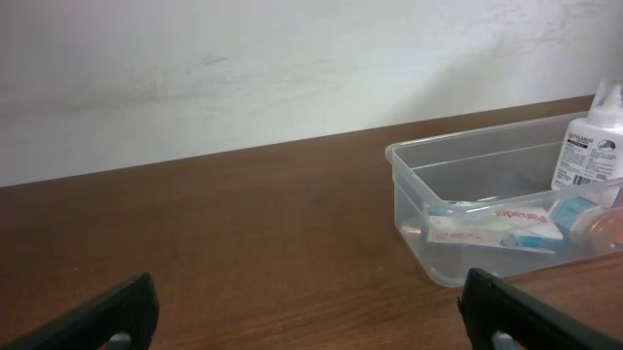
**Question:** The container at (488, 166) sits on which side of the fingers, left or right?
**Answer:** Right

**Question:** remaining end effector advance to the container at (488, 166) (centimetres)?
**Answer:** 27.8 centimetres

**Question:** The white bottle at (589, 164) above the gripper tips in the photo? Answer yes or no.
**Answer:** Yes

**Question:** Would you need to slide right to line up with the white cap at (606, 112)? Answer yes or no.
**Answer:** Yes

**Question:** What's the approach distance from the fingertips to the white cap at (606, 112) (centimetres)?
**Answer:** 25.3 centimetres

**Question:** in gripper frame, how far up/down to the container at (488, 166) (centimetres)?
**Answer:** 8.6 centimetres down

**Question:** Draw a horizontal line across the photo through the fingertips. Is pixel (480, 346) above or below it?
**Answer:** Below

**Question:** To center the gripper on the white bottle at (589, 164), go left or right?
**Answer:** Right

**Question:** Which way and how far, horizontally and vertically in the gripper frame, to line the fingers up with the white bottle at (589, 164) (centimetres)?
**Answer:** 30.9 centimetres to the right, 7.0 centimetres down

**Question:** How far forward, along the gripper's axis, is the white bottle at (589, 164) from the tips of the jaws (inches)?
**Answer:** 9.8 inches

